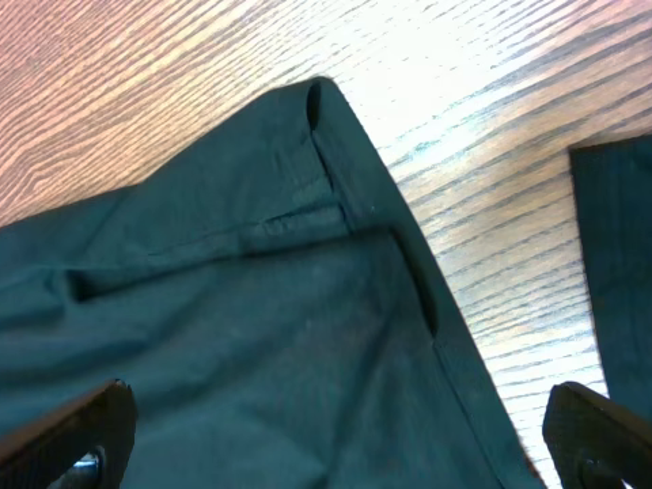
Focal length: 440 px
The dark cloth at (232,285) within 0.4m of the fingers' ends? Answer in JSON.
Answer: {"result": true}
